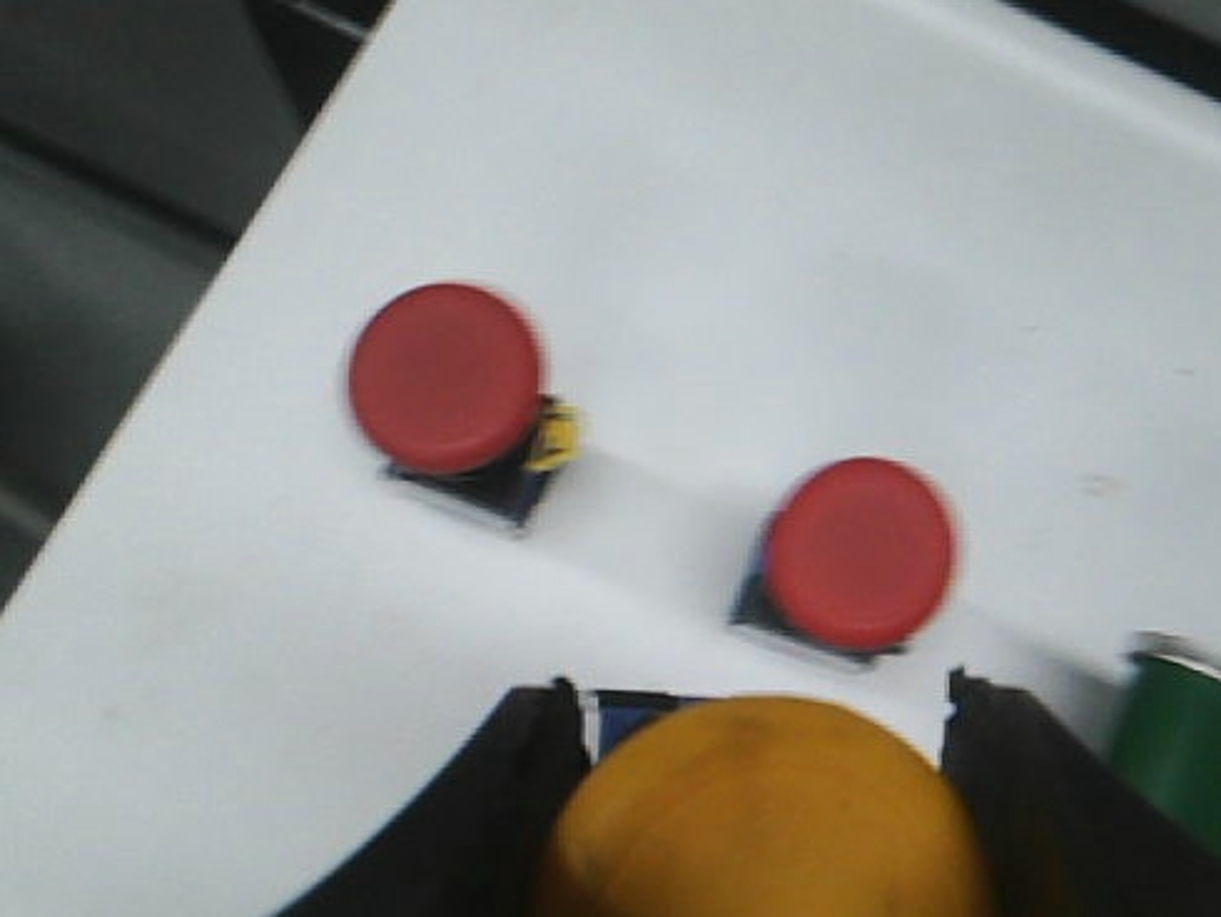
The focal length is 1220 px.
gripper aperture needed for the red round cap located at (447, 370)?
3.6 cm
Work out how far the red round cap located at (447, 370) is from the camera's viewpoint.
23.8 cm
